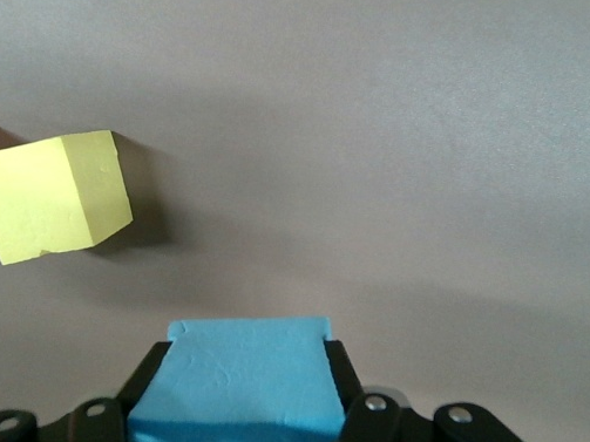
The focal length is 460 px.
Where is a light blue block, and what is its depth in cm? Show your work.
Position in the image: (241, 399)
Endpoints: (143, 395), (337, 395)
Apparent size = 337 - 143 = 194 px
True size ≈ 5.2 cm
Depth = focal length * true size / apparent size = 460 * 5.2 / 194 = 12.3 cm
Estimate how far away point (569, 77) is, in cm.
26.3
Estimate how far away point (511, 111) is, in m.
0.270
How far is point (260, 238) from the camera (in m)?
0.299
